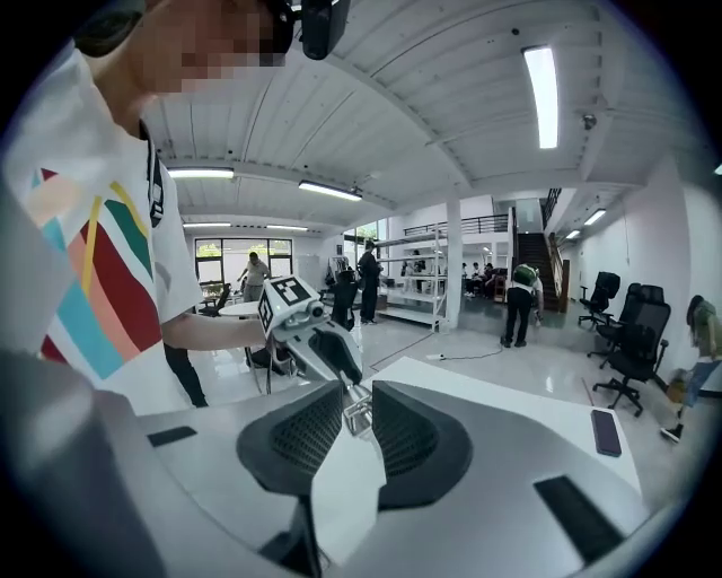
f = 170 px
**Question:** Does the spot at pixel (293,161) appear deeper in the image than the spot at pixel (336,137)? Write 1 for yes and 0 for no.
**Answer:** 1

**Question:** closer one? the spot at pixel (292,320) / the spot at pixel (443,191)
**Answer:** The spot at pixel (292,320)

**Question:** How far into the scene is the spot at pixel (221,186), counting from the camera? Measure in m.
**Answer:** 2.34 meters

**Question:** How far from the camera would you say the spot at pixel (299,158) is? Measure in m.
**Answer:** 2.13 meters

